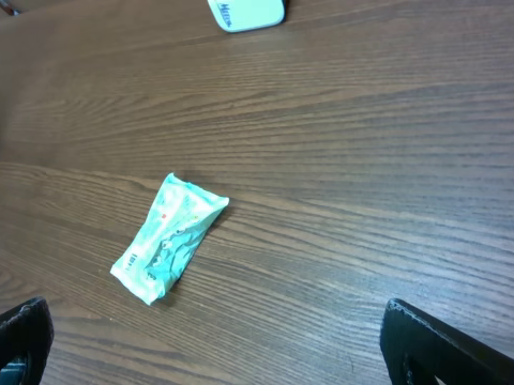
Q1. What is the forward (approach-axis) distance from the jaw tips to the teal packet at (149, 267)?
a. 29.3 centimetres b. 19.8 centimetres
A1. b

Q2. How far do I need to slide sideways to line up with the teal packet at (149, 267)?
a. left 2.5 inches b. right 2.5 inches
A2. a

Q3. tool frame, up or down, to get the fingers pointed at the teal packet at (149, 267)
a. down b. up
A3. a

